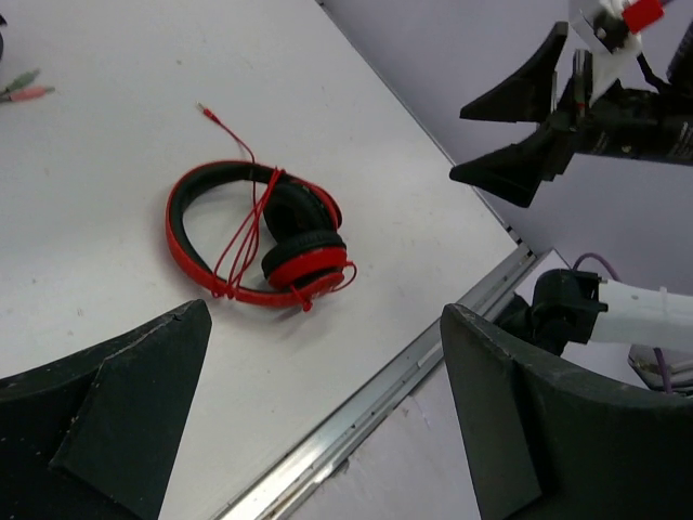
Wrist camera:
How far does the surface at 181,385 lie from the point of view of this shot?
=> 12.5 cm.
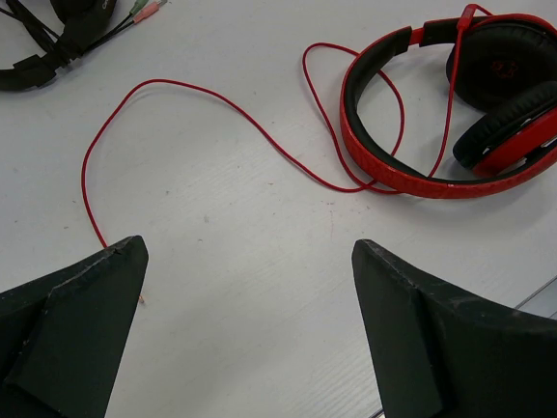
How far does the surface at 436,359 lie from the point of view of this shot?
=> 7.9 cm.
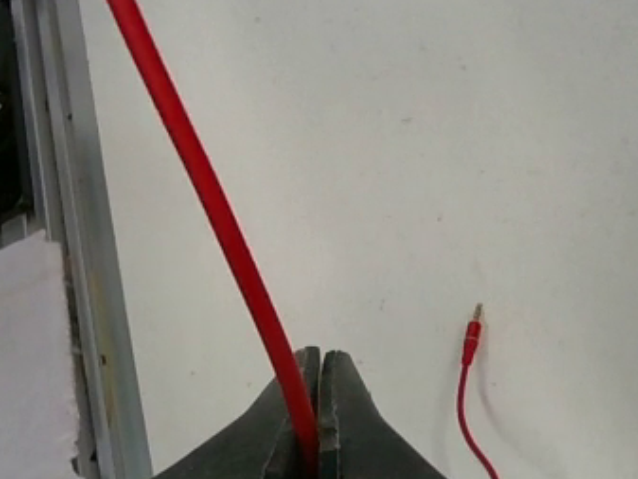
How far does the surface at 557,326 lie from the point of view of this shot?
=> 36.0 cm.
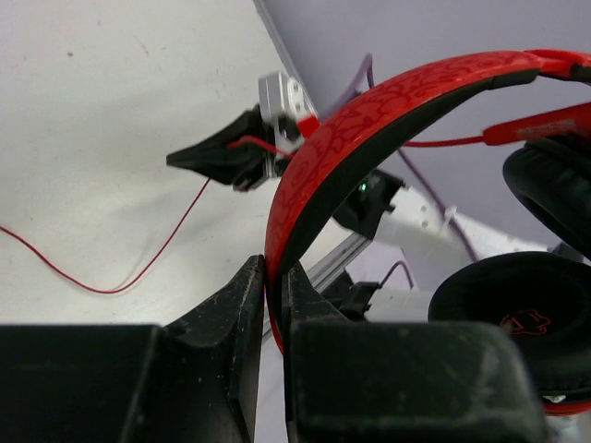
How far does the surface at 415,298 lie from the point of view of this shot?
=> 54.3 cm.
